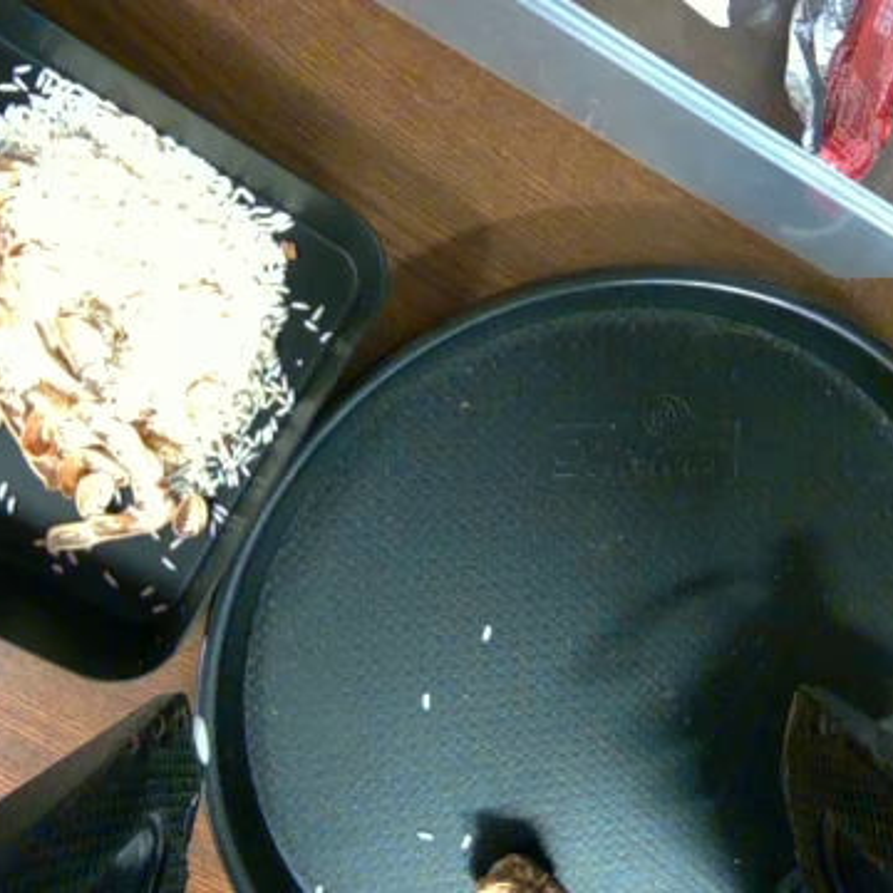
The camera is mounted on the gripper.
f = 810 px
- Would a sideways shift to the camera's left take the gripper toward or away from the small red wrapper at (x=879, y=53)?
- away from
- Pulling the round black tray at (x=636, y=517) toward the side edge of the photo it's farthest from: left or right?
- left
